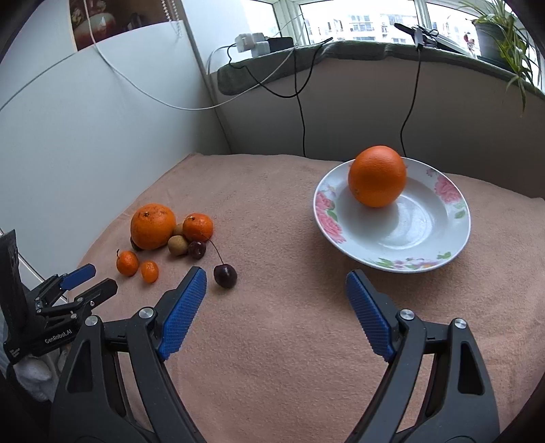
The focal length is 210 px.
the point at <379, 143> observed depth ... 38.5 cm
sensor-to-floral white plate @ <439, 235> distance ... 16.3 cm
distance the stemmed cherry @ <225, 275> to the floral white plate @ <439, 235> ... 22.0 cm
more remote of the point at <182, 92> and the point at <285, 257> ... the point at <182, 92>
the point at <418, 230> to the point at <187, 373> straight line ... 26.9 cm
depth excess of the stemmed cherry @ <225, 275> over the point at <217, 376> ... 6.1 cm
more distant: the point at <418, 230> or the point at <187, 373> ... the point at <418, 230>
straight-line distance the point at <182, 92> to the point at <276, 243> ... 46.9 cm
